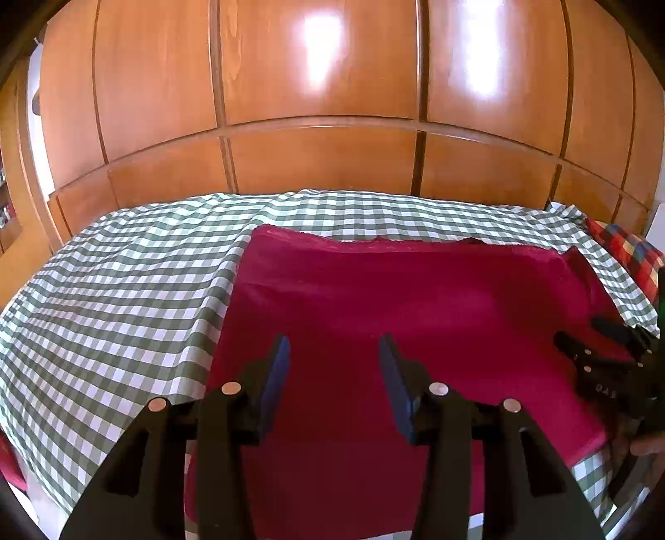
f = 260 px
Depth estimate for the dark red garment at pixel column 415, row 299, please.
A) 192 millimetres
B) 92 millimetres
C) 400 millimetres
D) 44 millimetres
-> A
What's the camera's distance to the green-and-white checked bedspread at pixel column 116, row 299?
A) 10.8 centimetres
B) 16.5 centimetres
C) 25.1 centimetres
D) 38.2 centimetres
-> C
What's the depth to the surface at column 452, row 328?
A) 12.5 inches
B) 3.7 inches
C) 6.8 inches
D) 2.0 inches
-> C
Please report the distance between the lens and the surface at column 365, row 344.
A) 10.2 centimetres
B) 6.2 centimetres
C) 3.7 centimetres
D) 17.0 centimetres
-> D
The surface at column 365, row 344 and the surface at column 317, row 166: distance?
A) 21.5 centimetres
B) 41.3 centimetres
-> B
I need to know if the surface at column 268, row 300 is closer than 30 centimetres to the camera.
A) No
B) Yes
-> B
